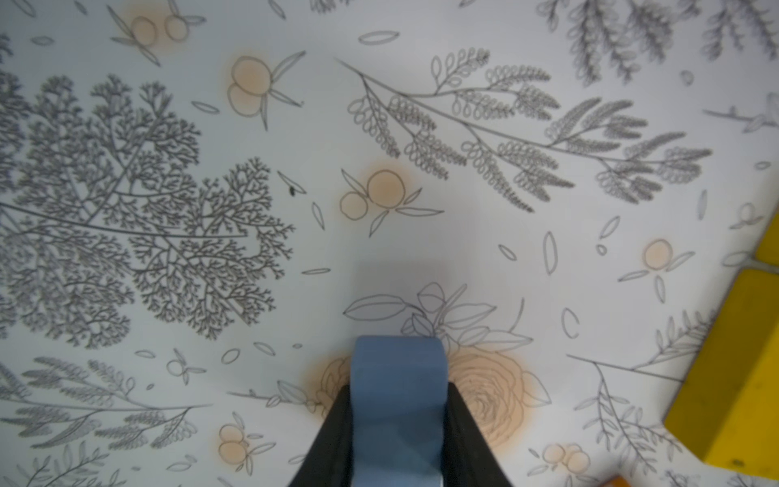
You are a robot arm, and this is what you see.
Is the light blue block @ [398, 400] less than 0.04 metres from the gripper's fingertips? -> yes
